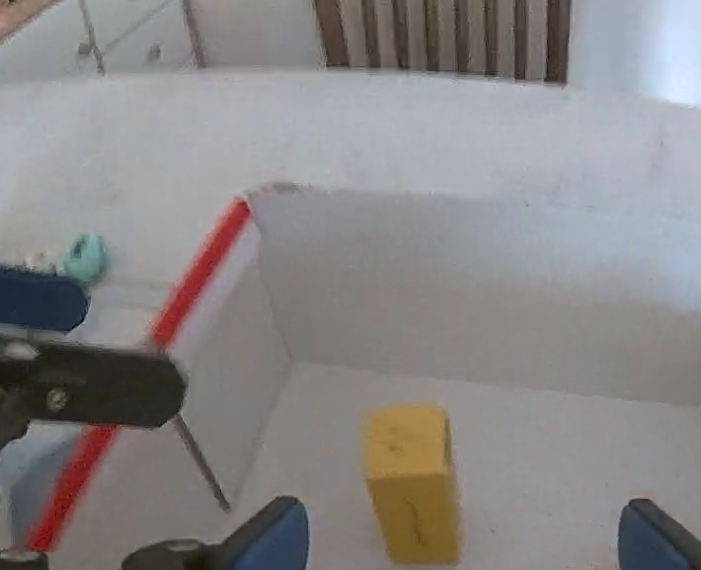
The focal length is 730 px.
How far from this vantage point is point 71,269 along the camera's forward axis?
1.599 feet

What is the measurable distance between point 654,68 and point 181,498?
1181 mm

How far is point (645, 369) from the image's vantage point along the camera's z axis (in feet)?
1.067

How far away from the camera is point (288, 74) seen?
68.3 centimetres

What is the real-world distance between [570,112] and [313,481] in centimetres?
37.1

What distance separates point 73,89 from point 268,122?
0.297 meters

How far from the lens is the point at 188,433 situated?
31.0cm

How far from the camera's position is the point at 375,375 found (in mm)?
386

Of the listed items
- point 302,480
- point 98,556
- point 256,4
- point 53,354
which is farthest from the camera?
point 256,4

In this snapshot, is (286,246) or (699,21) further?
(699,21)

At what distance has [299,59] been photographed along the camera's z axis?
142.8 centimetres

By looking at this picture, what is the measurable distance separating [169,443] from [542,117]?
40.0 cm

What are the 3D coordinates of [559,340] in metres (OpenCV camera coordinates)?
(0.097, 0.025, 0.333)

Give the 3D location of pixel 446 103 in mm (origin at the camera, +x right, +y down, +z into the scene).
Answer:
(77, -152, 596)

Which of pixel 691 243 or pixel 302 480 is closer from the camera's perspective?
pixel 691 243

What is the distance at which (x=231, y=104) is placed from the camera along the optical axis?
0.656m

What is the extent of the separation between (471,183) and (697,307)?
0.780 feet

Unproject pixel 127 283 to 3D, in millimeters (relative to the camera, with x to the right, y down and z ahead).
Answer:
(-154, -3, 491)

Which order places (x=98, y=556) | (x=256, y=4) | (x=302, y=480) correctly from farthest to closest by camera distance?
(x=256, y=4), (x=302, y=480), (x=98, y=556)

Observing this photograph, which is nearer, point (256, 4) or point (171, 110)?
point (171, 110)

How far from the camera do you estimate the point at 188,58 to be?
1433mm

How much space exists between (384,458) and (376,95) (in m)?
0.425

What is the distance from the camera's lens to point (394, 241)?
1.082ft
